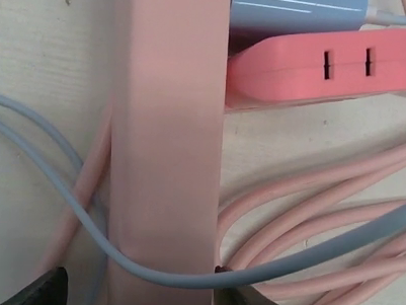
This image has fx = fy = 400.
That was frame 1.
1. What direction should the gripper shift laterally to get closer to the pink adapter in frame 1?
right
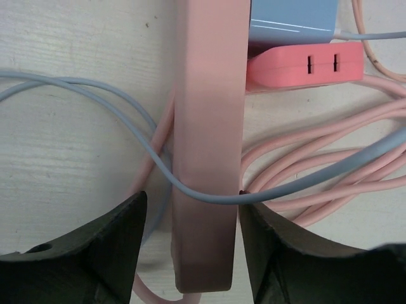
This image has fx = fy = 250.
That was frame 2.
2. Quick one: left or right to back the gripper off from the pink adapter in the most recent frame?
left
